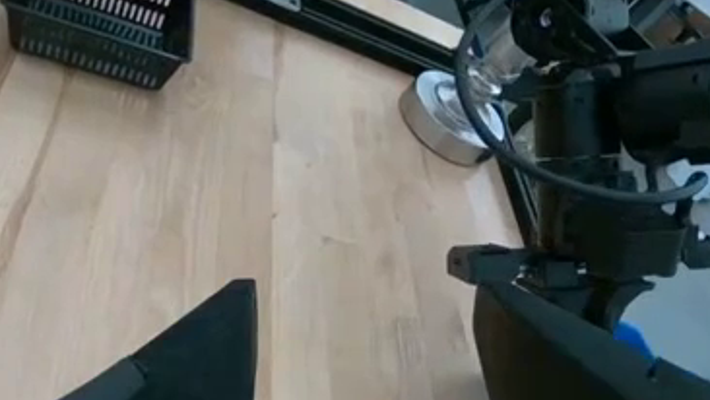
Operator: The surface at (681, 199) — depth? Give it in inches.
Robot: 15.3 inches
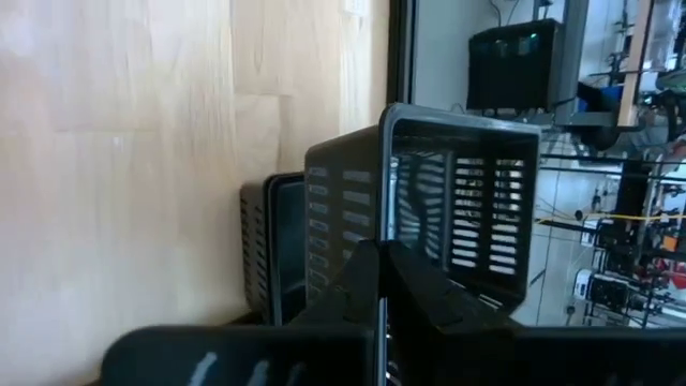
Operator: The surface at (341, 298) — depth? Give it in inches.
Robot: 2.7 inches
